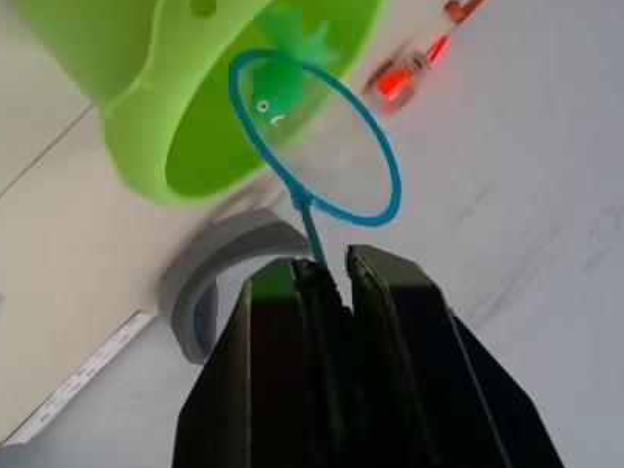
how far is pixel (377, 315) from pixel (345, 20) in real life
around 6 inches

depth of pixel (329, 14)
around 8 inches

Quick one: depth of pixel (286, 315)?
around 3 inches

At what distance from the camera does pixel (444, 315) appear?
around 3 inches

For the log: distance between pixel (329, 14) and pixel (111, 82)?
around 3 inches

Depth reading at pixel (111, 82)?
around 6 inches

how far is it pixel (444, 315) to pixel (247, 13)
around 4 inches

